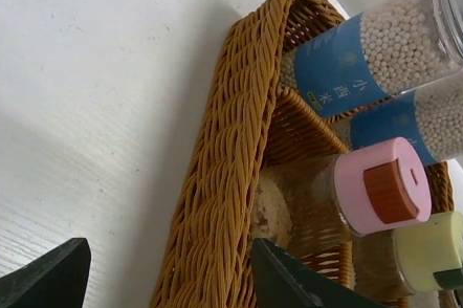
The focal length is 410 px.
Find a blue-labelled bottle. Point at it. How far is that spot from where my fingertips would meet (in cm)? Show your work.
Where the fingertips would meet: at (168, 247), depth ≈ 14.9 cm
Blue-labelled bottle: at (435, 28), depth ≈ 22.6 cm
Ahead = object depth - fingertip depth = 22.6 - 14.9 = 7.7 cm
Right of the fingertips ≈ 14.7 cm
Down from the fingertips ≈ -11.4 cm
Straight-line distance = √(ahead² + right² + down²) = √(7.7² + 14.7² + (-11.4)²) = 20.1 cm
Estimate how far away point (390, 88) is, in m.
0.26
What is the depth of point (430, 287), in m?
0.25
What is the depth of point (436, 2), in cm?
22.3
